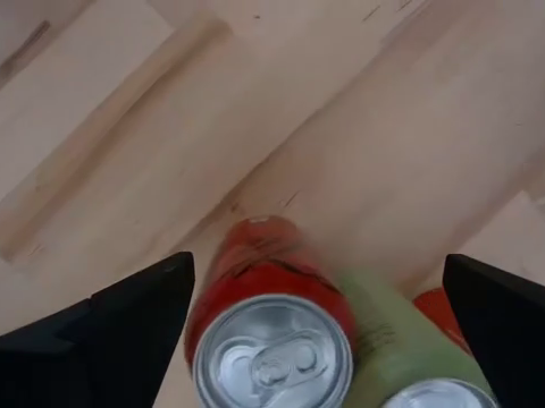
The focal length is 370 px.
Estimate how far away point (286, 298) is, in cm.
12.3
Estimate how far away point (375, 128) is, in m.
0.242
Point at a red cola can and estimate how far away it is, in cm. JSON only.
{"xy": [270, 324], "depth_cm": 12.4}
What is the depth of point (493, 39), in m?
0.242
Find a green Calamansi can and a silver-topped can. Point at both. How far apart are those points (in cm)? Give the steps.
Green Calamansi can: pixel (417, 372), depth ≈ 13.8 cm
Silver-topped can: pixel (273, 358), depth ≈ 12.5 cm
Offset in the image plane ≈ 5.5 cm
Depth offset = 13.8 - 12.5 = 1.3 cm
Distance = √(offset in the image plane² + depth offset²) = √(5.5² + 1.3²) = 5.7 cm
